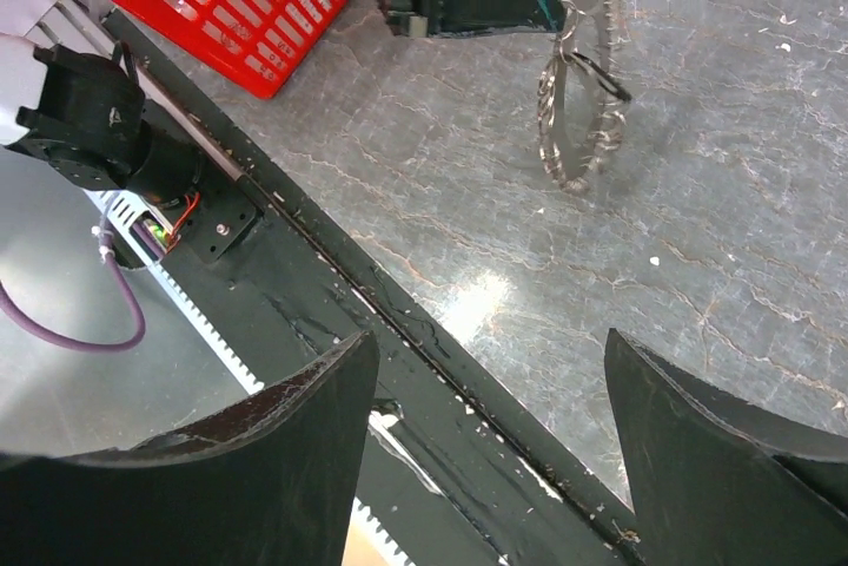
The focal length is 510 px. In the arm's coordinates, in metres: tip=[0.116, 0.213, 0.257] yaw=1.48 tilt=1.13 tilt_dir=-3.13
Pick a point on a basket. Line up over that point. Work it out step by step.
Basket: pixel (247, 35)
Where the gripper would land: (564, 380)
Gap right in the image ≈ -0.247 m
Gap up in the image ≈ 0.285 m
Image right, in the arm's axes = (cos(yaw), sin(yaw)) = (cos(1.48), sin(1.48)) = (0.091, 0.996)
Image up, in the arm's axes = (-sin(yaw), cos(yaw)) = (-0.996, 0.091)
Move = gap right × image right + gap up × image up = -0.247 × (0.091, 0.996) + 0.285 × (-0.996, 0.091) = (-0.306, -0.220) m
Goal = tip + move = (0.116, 0.213) + (-0.306, -0.220) = (-0.190, -0.007) m
Length of the move = √((-0.306)² + (-0.220)²) = 0.377 m
Already lined up (within 0.02 m)? 0.377 ≥ 0.02, so no
